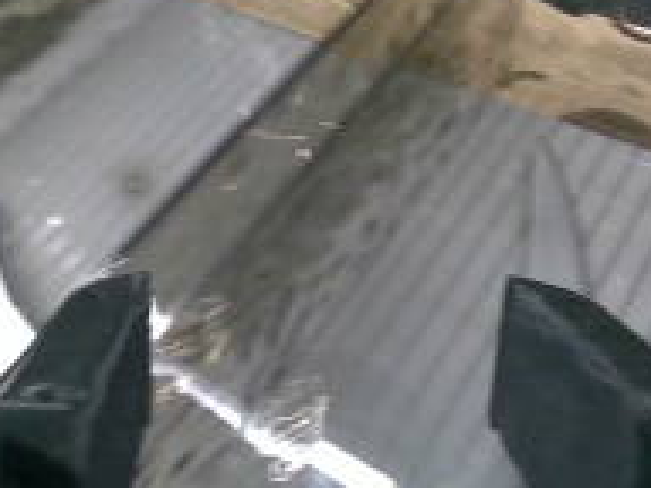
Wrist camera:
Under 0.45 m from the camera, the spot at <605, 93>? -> Yes
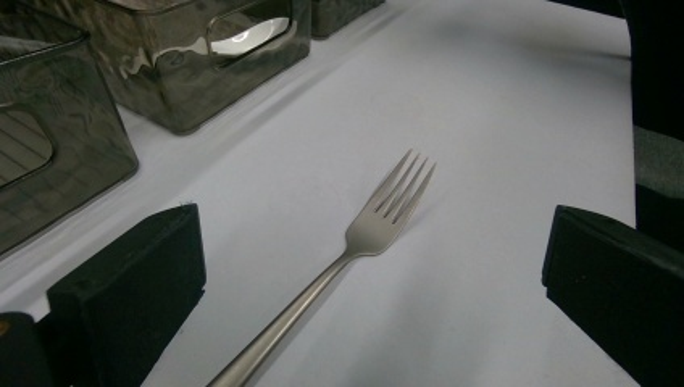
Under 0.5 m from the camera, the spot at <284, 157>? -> Yes
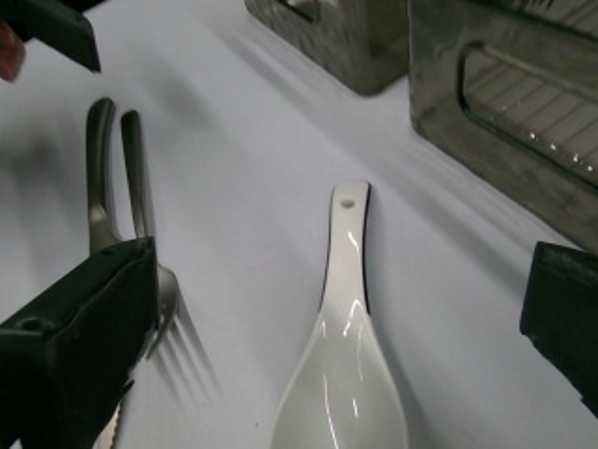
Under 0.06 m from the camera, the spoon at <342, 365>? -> No
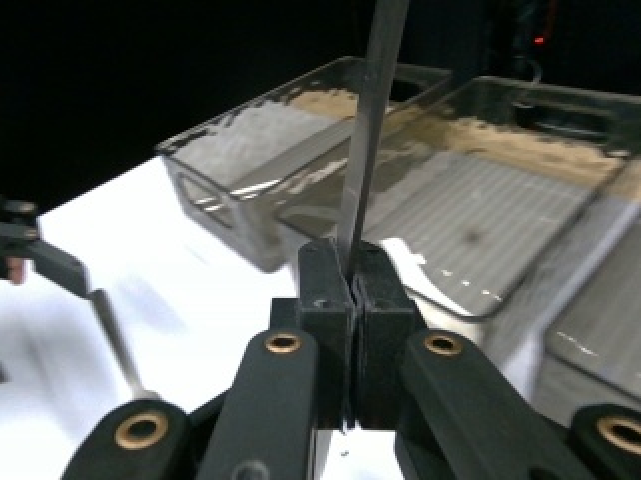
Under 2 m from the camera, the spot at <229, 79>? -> Yes
